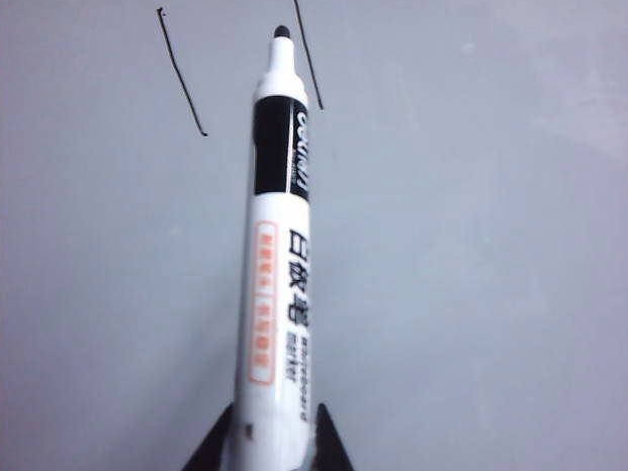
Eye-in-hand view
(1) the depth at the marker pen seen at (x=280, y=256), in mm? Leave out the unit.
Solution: 88
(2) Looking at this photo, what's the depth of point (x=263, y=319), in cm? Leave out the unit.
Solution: 8.3
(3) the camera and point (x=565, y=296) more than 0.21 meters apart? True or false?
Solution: True.
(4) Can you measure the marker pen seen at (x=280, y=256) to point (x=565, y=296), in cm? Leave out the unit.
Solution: 26.1
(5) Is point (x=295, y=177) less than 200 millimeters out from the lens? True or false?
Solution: True.
